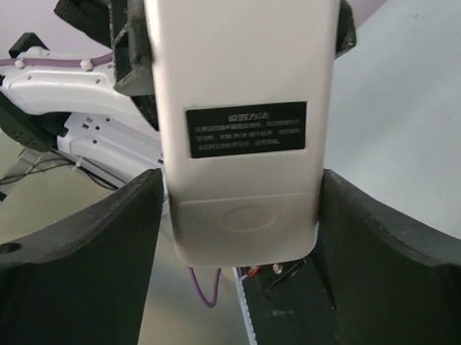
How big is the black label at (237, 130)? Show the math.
Physical size ≈ 3.6 cm
Edges: (189, 134), (304, 126)
Size in the image = √((304 − 189)² + (134 − 126)²) = 115 px
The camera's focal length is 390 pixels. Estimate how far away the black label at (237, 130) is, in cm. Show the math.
Distance from the camera = focal length × physical size / size in the image = 390 × 3.6 / 115 = 12.2 cm
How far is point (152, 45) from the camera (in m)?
0.109
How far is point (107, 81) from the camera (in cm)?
38.4
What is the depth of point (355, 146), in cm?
57.7
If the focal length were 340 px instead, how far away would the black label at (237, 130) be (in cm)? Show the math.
Distance from the camera = focal length × physical size / size in the image = 340 × 3.6 / 115 = 10.6 cm
